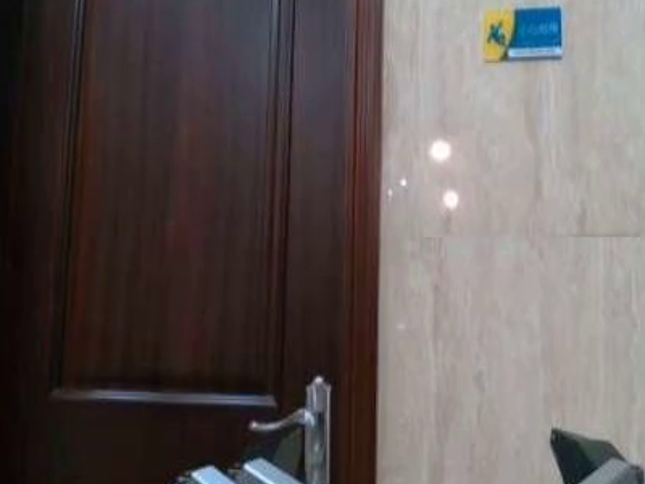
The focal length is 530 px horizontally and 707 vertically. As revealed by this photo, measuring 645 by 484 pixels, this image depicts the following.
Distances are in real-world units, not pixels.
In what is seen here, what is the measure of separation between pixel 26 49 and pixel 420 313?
884mm

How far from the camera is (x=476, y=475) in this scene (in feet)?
2.379

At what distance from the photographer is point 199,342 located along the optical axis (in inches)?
38.12

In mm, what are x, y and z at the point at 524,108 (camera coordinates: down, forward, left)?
(-155, 777, -312)

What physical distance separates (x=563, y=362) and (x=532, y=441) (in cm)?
9.7

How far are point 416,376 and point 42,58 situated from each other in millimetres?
877

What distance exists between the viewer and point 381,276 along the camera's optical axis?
80.2 centimetres

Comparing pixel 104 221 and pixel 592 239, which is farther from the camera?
pixel 104 221

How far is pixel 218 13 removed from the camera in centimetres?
104.4

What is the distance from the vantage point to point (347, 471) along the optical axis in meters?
0.751

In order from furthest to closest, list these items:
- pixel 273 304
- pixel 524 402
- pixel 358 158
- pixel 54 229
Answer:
pixel 54 229
pixel 273 304
pixel 358 158
pixel 524 402

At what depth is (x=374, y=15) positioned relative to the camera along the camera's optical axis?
0.838 m

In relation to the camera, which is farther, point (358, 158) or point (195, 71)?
point (195, 71)

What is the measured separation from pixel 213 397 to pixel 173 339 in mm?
111

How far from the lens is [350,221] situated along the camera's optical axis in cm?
80.8

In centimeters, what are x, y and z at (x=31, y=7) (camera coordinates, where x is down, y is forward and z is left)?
(-34.6, 114.8, 56.6)

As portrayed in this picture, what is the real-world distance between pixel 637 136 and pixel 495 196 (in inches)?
8.67

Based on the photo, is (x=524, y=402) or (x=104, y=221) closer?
(x=524, y=402)

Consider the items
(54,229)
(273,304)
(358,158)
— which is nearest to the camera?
(358,158)

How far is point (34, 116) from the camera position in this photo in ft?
3.661

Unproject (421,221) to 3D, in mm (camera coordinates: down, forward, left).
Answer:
(-24, 797, -154)

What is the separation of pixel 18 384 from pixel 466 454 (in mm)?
824

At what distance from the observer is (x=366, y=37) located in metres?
0.837
